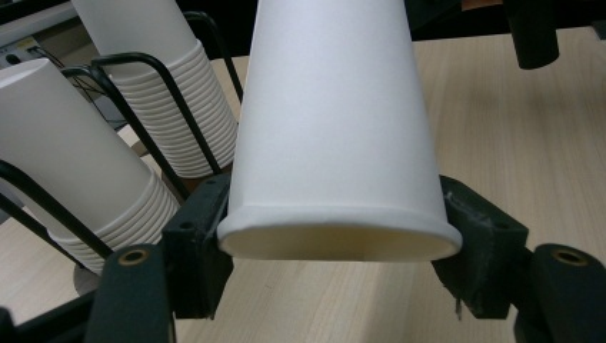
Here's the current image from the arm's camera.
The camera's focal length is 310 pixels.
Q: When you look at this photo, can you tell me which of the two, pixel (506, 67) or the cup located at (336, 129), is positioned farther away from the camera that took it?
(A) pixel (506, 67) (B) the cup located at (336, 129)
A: A
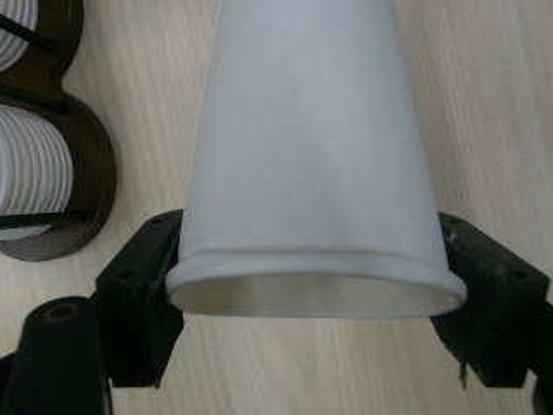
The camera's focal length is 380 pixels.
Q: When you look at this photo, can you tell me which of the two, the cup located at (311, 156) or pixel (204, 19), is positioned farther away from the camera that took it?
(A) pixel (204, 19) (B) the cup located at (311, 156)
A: A
